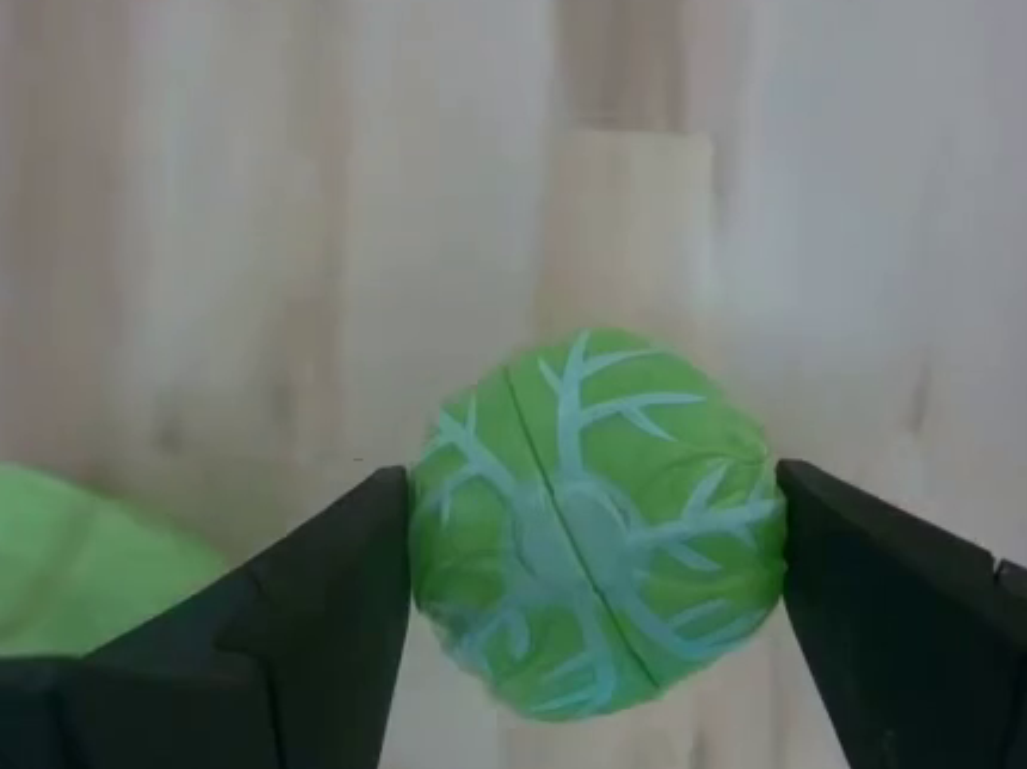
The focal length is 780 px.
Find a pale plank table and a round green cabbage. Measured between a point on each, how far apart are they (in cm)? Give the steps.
Pale plank table: pixel (899, 192), depth ~ 16.5 cm
Round green cabbage: pixel (593, 526), depth ~ 8.8 cm
Offset in the image plane ~ 9.1 cm
Depth offset = 16.5 - 8.8 = 7.7 cm
Distance = sqrt(offset in the image plane**2 + depth offset**2) = sqrt(9.1**2 + 7.7**2) = 11.9 cm
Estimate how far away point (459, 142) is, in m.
0.170
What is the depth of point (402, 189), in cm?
17.1
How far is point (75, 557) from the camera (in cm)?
13.9
